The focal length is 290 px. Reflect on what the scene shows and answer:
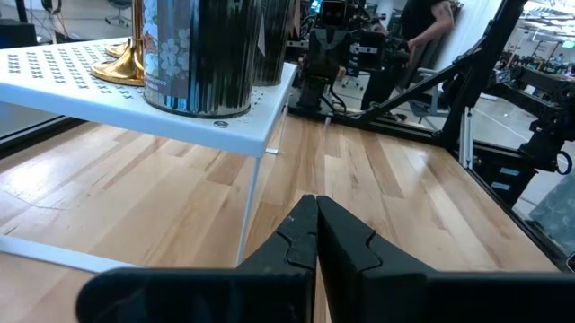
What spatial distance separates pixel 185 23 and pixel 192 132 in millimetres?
62

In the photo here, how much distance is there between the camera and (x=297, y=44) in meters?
0.541

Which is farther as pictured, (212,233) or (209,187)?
(209,187)

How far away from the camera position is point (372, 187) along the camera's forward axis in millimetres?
478

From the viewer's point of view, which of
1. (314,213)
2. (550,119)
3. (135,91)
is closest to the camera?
(314,213)

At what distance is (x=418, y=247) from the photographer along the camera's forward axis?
1.193 ft

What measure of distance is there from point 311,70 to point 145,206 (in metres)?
0.509

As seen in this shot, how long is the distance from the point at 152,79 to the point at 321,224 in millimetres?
155

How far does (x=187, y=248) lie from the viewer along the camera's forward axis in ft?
0.966

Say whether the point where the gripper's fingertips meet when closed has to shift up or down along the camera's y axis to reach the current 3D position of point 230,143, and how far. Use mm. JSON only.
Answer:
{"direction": "up", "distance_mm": 32}

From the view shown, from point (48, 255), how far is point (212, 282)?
0.310 m

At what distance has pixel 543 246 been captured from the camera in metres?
0.422

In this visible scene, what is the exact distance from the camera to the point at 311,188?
43.6 cm

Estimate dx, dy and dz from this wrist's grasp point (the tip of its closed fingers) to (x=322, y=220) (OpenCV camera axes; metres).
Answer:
(0.000, -0.002, -0.023)

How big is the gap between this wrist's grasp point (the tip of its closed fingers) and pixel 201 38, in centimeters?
12.5

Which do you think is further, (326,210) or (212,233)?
(212,233)

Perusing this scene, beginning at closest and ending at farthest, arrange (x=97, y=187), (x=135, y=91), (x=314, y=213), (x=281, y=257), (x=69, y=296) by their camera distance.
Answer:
(x=281, y=257)
(x=314, y=213)
(x=135, y=91)
(x=69, y=296)
(x=97, y=187)

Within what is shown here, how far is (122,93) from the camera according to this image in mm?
202

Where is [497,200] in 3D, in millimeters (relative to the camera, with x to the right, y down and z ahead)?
(382, 67, 529)

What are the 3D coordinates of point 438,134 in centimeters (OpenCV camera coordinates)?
(39.4, -7.9, 76.4)

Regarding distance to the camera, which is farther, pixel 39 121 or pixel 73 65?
pixel 39 121

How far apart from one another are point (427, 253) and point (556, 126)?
0.646 meters

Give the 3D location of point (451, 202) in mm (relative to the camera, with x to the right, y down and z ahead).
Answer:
(271, 64, 484)

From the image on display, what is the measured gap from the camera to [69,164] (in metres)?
0.375

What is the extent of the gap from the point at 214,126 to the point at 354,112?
2.173ft

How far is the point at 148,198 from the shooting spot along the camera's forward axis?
347 millimetres

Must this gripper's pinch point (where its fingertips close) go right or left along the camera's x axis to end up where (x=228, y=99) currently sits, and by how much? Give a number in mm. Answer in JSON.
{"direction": "left", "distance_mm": 50}
